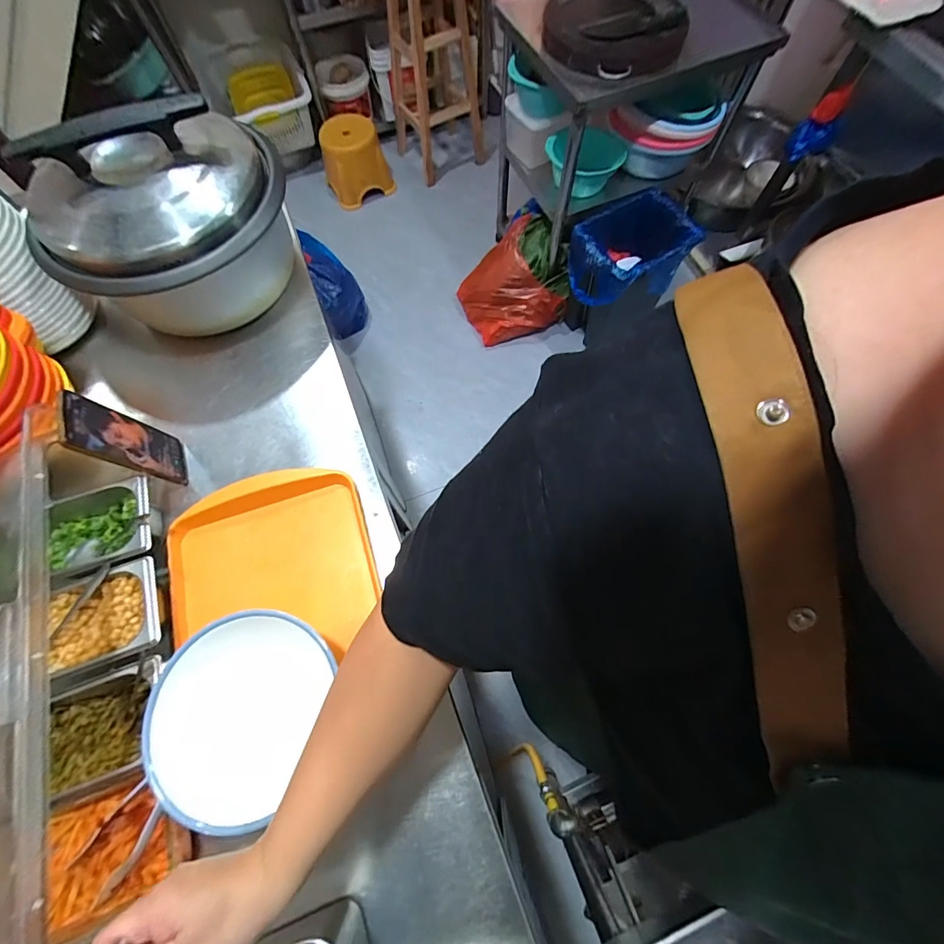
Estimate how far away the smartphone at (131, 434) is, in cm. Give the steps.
Edges: (61, 416), (187, 466)
True size parallel to the image plane: about 17.6 cm
Size in pixels = sqrt((187 - 61)^2 + (466 - 416)^2) = 136 px
Focal length: about 430 px
Distance = focal length * true size / size in pixels = 430 * 17.6 / 136 = 55.6 cm
